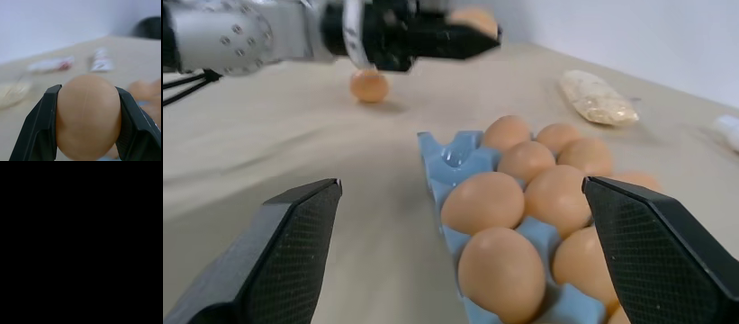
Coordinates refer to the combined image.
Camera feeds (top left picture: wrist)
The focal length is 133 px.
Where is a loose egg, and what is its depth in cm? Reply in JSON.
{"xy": [87, 115], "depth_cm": 6.5}
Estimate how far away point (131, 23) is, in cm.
89.8
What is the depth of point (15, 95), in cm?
28.4
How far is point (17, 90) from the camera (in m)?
0.296
